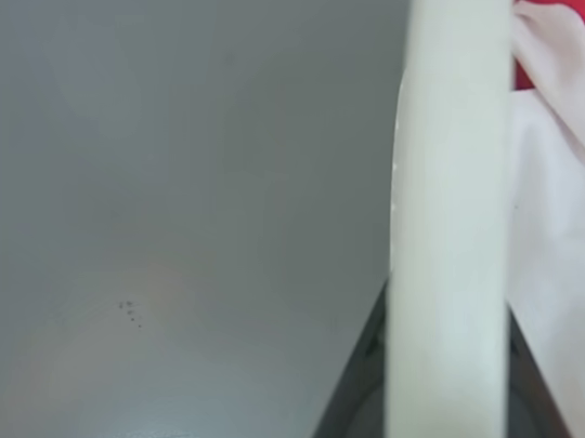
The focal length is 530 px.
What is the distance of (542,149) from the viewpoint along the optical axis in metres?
0.124

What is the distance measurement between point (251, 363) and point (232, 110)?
0.095 meters

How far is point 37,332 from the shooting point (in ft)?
0.676

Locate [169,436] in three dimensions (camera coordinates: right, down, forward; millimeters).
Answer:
(-45, 82, 210)

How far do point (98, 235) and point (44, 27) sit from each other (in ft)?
0.235

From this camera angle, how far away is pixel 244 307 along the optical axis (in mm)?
209

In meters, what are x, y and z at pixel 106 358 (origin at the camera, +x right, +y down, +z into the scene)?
(-0.065, 0.051, 0.208)

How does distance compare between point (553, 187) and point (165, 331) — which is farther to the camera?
point (165, 331)

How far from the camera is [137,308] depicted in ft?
0.681

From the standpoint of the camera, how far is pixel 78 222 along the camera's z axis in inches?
8.10

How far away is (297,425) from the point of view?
0.211 meters

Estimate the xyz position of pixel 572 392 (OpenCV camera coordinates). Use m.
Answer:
(0.068, 0.043, 0.117)

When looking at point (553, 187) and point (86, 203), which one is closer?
point (553, 187)

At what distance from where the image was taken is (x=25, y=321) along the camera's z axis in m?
0.206

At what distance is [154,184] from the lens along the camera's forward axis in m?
0.207

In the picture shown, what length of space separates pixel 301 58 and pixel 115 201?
84 millimetres

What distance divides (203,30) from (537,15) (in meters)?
0.121

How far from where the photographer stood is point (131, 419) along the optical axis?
0.209 metres

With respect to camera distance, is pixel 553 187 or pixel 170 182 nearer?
pixel 553 187

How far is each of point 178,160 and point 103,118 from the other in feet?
0.091

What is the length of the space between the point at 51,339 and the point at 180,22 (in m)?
0.120
